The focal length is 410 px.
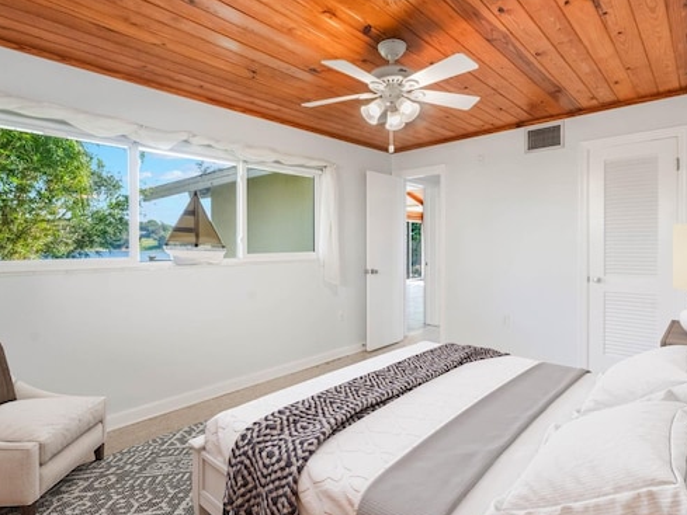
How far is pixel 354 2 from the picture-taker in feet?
6.44

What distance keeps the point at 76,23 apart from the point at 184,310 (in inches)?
79.8

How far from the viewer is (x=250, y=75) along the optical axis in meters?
2.89

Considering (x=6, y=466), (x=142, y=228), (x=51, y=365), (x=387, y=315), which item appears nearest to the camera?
(x=6, y=466)

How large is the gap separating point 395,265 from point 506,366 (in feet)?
9.70

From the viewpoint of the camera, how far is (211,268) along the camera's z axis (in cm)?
353

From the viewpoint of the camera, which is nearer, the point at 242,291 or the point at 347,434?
the point at 347,434

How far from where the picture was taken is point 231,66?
9.05 ft

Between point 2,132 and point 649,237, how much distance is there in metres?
4.77

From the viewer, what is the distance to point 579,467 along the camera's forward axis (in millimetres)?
1004

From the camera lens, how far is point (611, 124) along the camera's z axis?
352 centimetres

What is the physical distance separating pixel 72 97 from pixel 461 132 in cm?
344

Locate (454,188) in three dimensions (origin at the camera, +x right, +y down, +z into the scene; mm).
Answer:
(1255, -777, 4575)

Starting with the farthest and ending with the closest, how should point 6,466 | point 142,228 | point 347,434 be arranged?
1. point 142,228
2. point 6,466
3. point 347,434

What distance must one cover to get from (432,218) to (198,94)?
4283 mm

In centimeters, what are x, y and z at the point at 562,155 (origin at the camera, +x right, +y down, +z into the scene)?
(208, -97, 381)

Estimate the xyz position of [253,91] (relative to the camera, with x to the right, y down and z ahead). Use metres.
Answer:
(-0.70, -1.30, 3.23)

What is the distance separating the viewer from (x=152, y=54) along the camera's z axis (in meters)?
2.59

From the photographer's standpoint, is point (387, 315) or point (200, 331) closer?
point (200, 331)

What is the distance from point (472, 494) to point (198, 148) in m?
3.19

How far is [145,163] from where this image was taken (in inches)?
127

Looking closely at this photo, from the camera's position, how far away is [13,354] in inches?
102

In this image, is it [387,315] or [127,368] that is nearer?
[127,368]
